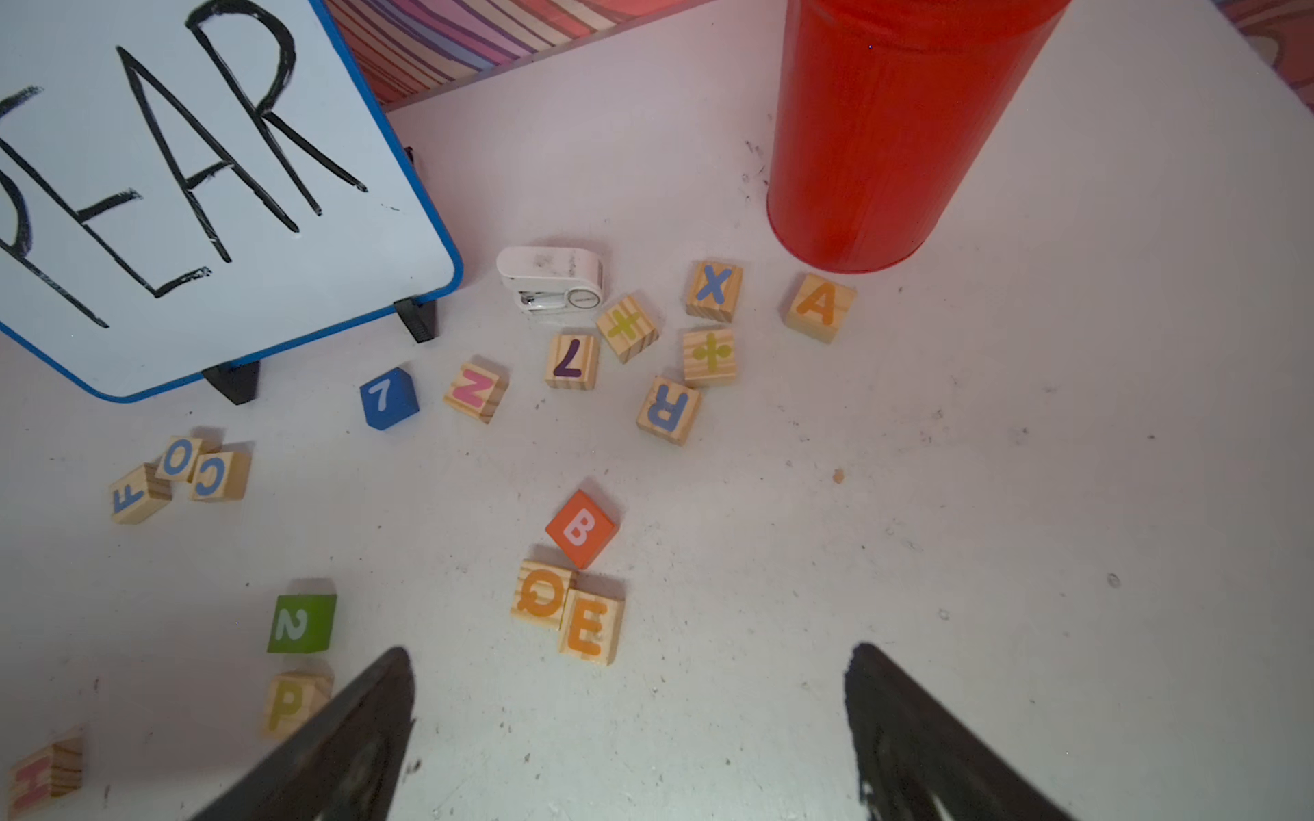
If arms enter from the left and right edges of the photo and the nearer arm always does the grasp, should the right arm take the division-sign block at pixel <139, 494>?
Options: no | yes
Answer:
no
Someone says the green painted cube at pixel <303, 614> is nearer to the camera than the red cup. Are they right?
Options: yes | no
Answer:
no
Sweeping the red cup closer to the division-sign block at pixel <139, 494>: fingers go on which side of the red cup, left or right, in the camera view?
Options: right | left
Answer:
right
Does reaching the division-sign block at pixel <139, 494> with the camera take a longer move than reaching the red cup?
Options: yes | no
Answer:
yes
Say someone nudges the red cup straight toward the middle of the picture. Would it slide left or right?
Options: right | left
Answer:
left
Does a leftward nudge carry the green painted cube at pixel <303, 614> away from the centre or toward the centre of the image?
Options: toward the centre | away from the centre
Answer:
away from the centre
